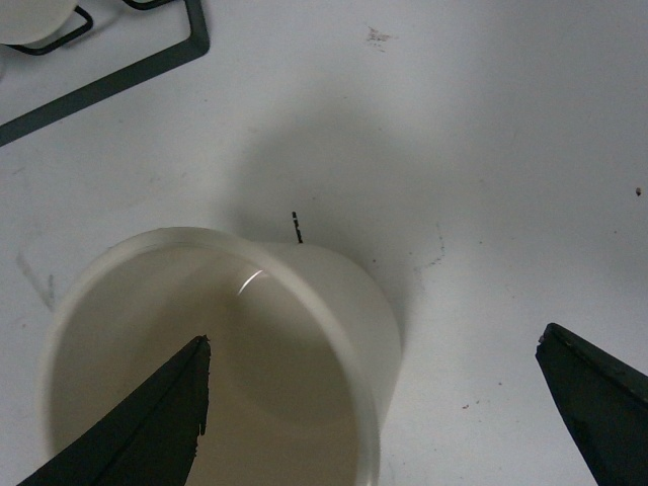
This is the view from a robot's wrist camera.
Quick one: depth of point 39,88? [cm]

21.7 cm

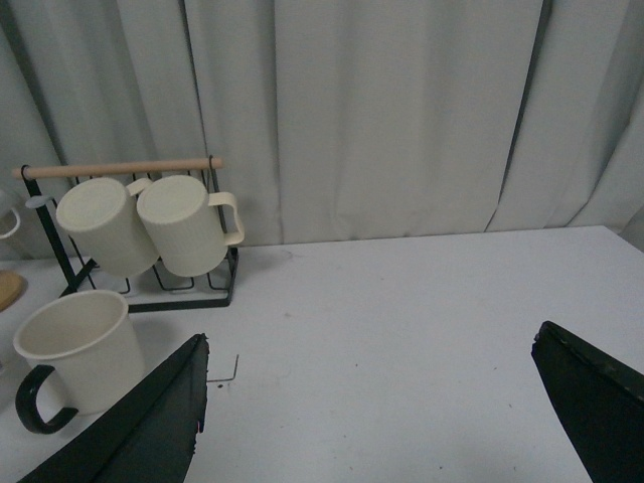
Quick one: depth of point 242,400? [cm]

39.2 cm

